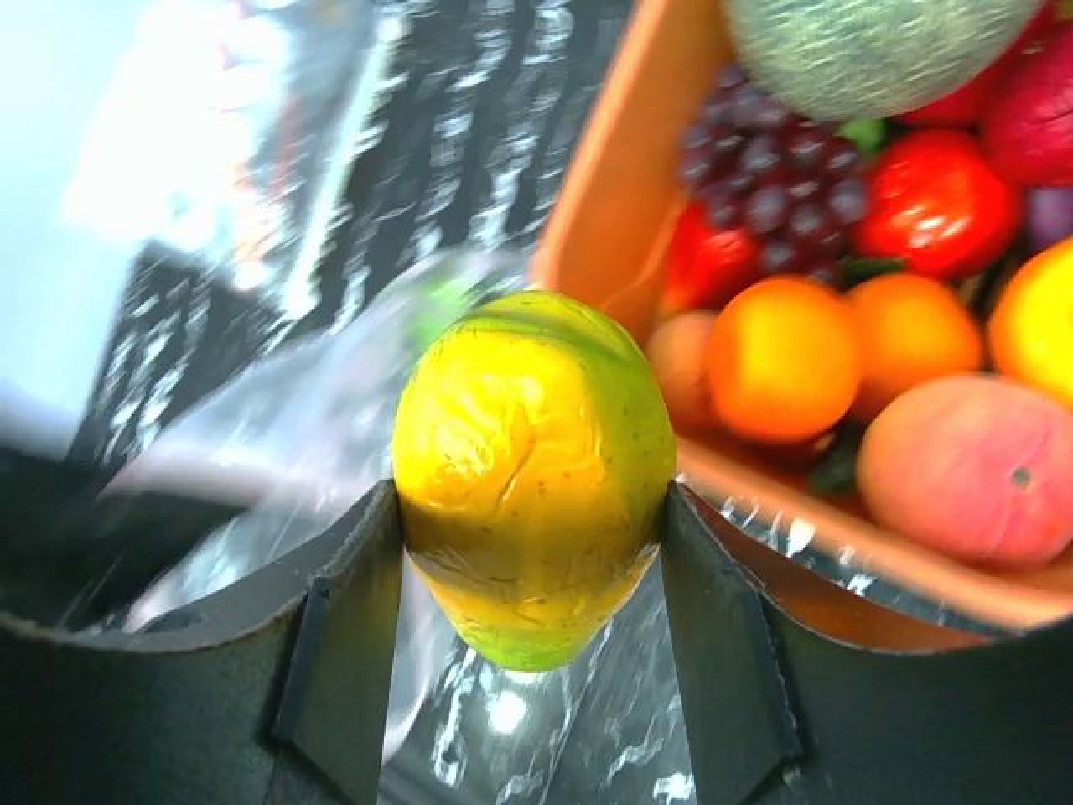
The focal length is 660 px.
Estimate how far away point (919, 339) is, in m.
0.289
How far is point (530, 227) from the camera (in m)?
0.492
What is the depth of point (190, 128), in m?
0.531
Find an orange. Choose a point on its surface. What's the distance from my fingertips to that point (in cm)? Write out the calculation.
Where the fingertips would meet: pixel (535, 495), depth ≈ 14.9 cm
Orange: pixel (783, 356), depth ≈ 27.8 cm
Ahead = object depth - fingertip depth = 27.8 - 14.9 = 12.9 cm
Right of the fingertips ≈ 10.4 cm
Down from the fingertips ≈ -4.2 cm
Distance = √(ahead² + right² + down²) = √(12.9² + 10.4² + (-4.2)²) = 17.1 cm
